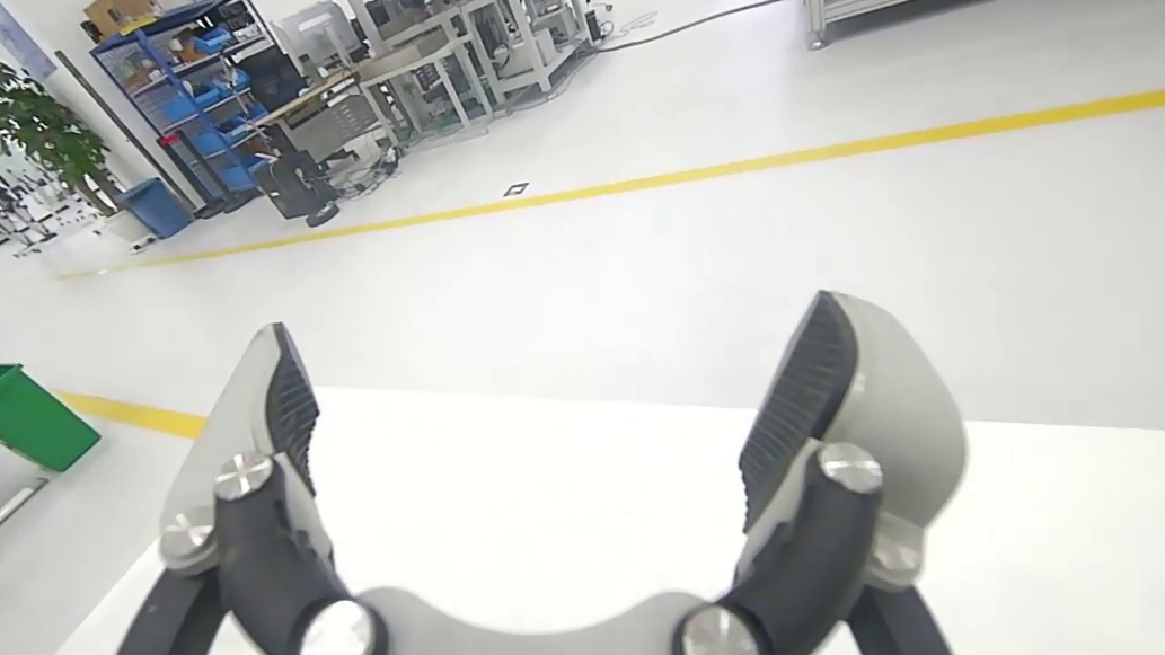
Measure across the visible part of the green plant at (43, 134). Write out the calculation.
Actual span ~ 50.5 cm
Endpoints: (29, 154), (65, 106)
Span in the image = sqrt((65 - 29)**2 + (154 - 106)**2) = 60 px
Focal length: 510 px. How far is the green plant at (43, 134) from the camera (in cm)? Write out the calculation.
Distance from the camera = focal length * actual span / span in the image = 510 * 50.5 / 60 = 429.2 cm
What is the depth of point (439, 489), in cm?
45.9
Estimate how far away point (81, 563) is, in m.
1.62
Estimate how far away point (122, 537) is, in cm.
165.2
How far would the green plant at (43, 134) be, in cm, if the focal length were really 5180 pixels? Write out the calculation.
Distance from the camera = focal length * actual span / span in the image = 5180 * 50.5 / 60 = 4359.8 cm
